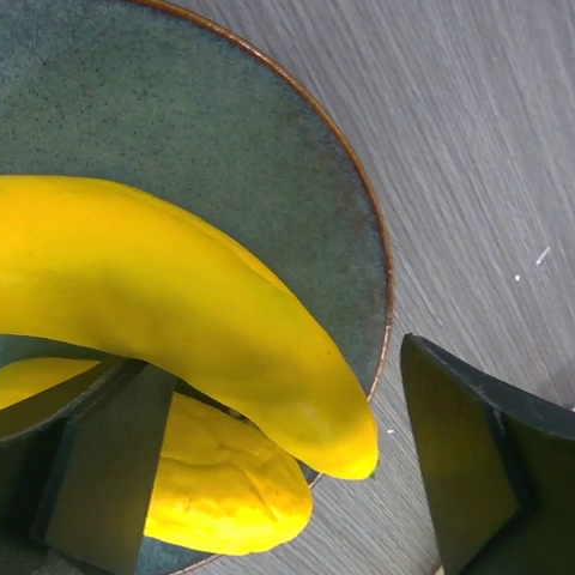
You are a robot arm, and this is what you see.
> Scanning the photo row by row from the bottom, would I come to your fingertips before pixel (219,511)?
No.
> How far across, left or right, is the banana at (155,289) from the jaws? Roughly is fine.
Left 32 millimeters.
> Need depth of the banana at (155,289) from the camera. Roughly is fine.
116 millimeters.
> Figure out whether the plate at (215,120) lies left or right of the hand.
Left.
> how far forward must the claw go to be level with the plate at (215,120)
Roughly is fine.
57 millimeters.
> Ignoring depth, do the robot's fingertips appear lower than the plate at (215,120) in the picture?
Yes.
